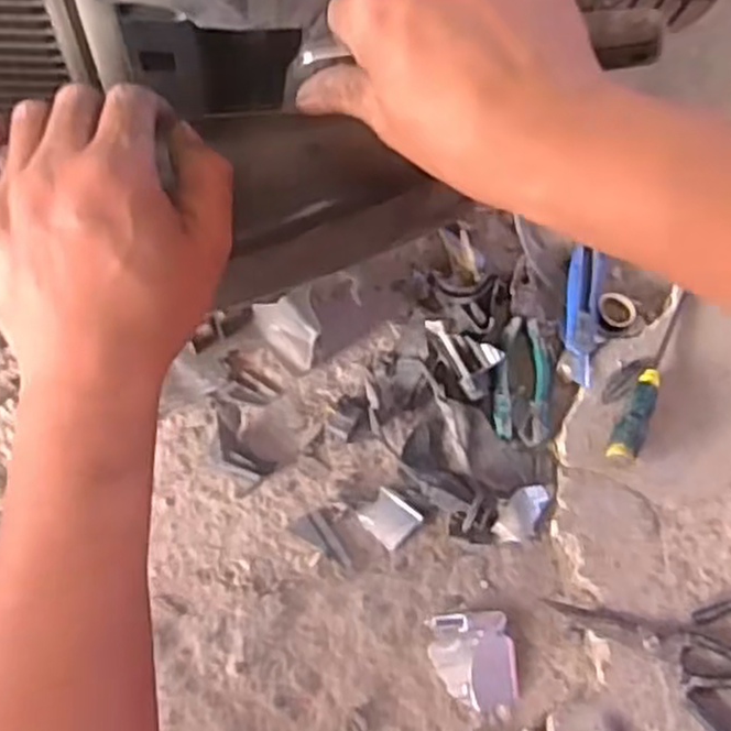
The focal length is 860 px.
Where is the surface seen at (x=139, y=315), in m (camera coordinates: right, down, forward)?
(-0.086, -0.020, 0.330)

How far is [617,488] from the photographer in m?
0.80

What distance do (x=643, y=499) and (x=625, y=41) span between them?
552mm

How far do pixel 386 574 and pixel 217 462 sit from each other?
0.600 feet

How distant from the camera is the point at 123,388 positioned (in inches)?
12.99

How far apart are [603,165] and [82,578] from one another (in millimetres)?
238

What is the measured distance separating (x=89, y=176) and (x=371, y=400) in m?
0.51

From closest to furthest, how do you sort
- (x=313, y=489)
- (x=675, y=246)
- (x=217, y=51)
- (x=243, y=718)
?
(x=675, y=246), (x=217, y=51), (x=243, y=718), (x=313, y=489)

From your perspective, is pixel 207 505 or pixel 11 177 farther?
pixel 207 505

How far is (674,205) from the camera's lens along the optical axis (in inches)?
10.86

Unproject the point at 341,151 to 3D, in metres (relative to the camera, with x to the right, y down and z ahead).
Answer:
(-0.010, -0.096, 0.377)

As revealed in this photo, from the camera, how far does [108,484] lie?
32.8cm

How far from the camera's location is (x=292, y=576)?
0.78 m

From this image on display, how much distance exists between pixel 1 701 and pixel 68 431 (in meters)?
0.10

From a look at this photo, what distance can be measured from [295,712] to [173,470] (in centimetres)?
23.5

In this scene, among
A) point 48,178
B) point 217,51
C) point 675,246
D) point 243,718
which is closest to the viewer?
point 675,246

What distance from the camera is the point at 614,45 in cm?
32.3

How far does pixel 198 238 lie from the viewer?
34.0 cm

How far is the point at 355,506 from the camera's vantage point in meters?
0.80

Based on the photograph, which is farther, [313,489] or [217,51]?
[313,489]

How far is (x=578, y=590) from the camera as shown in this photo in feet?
2.51

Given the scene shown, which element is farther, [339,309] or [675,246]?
[339,309]

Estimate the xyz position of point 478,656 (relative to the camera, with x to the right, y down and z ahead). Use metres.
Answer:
(0.096, 0.243, 0.750)
